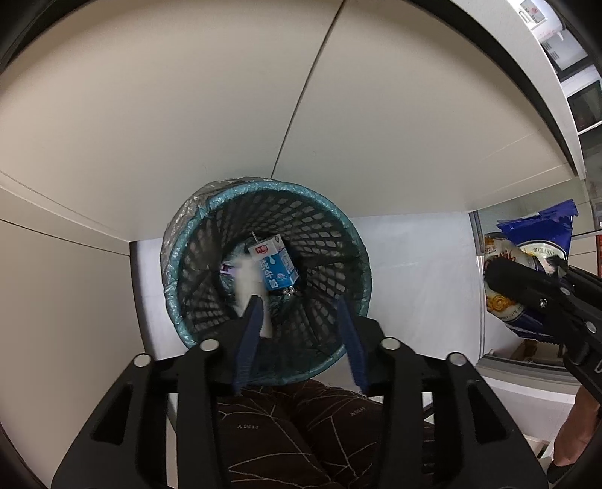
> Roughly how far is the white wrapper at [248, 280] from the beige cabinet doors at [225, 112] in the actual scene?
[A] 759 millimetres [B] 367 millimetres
B
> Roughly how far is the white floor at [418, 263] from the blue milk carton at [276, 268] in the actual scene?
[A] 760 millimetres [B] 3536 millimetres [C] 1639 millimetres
A
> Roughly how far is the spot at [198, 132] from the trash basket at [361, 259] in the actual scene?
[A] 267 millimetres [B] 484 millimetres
A
